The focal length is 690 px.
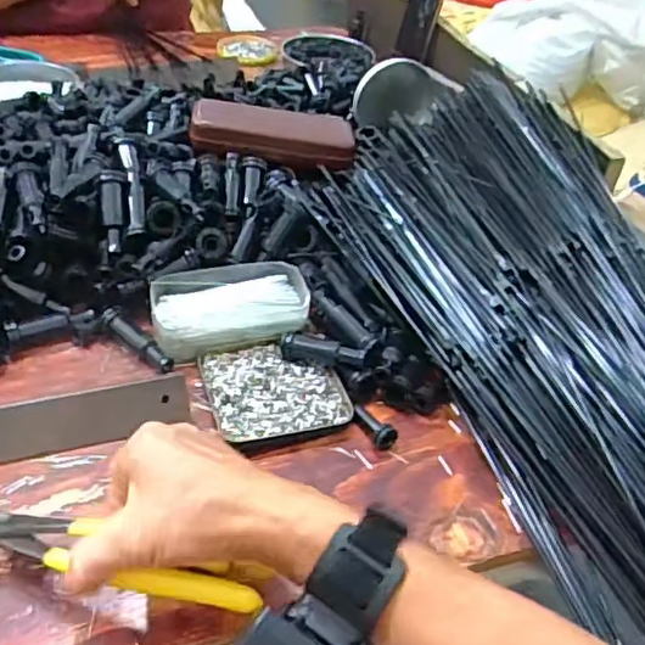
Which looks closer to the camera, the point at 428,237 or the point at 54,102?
the point at 428,237

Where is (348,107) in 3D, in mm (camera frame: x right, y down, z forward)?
(28, -229, 734)

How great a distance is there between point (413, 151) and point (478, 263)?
0.153 meters

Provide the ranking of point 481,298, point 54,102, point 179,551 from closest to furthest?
point 179,551, point 481,298, point 54,102

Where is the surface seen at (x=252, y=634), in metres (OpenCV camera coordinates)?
(-0.032, 0.142, 0.314)

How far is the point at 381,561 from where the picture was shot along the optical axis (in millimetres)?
306

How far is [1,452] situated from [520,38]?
203.1cm

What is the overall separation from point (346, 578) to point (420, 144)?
0.430 metres

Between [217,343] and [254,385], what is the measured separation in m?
0.050

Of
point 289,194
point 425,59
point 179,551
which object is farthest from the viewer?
point 425,59

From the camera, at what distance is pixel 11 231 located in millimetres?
519

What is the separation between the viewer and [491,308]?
19.97 inches

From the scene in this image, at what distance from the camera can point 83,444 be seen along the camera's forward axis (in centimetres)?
46.4

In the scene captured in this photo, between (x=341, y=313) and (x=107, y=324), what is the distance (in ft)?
0.582

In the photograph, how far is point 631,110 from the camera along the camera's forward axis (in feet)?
6.822

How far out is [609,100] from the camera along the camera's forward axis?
2060mm

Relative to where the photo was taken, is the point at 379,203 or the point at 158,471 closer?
the point at 158,471

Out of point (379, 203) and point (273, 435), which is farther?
point (379, 203)

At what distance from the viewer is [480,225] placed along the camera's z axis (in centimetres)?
55.1

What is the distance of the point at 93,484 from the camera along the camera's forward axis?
1.431ft

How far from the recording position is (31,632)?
367 millimetres

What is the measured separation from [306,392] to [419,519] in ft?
0.408

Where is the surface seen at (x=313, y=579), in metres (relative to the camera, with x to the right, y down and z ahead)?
(-0.004, 0.116, 0.311)
